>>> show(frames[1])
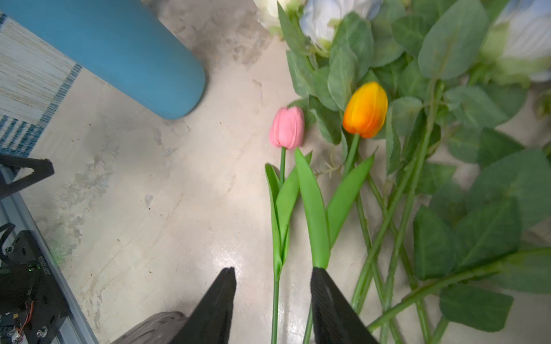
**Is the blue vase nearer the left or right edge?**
Left

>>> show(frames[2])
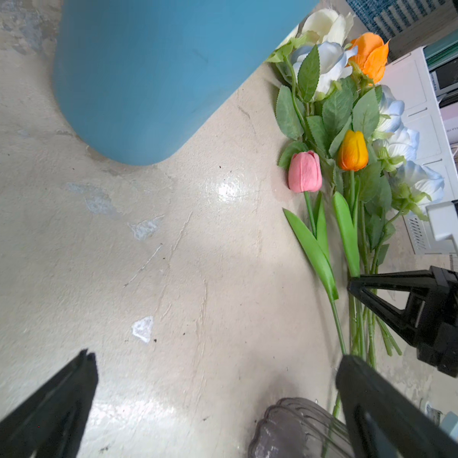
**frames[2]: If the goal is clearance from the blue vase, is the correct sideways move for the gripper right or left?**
Right

